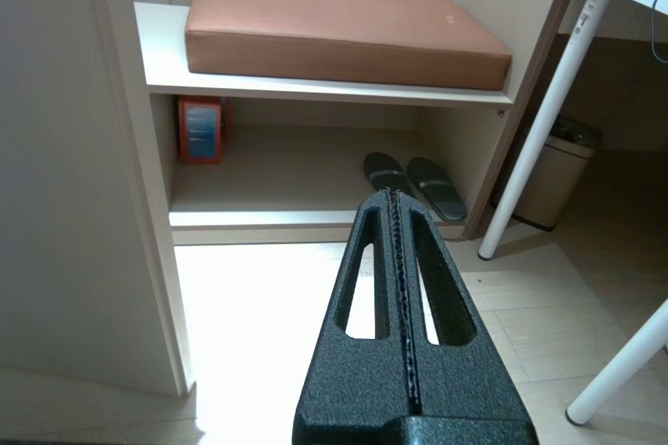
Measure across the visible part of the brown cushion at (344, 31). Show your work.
Physical size ≈ 69.7 cm
Endpoints: (187, 22), (498, 40)
Size in the image = √((498 − 187)² + (40 − 22)²) = 312 px
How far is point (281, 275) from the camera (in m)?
1.072
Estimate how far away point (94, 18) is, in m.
0.398
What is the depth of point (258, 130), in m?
1.409
